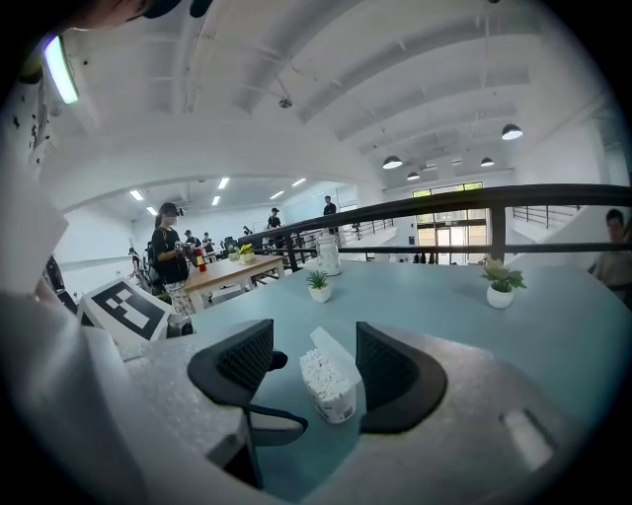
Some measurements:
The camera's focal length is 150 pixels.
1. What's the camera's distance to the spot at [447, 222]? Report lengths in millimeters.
4802
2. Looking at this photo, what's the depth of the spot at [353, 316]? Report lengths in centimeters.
33.1
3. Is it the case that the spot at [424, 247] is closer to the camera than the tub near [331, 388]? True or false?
false
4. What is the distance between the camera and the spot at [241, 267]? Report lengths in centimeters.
113.4
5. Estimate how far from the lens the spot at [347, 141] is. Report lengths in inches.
163.2
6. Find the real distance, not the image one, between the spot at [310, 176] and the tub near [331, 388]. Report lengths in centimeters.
397.3
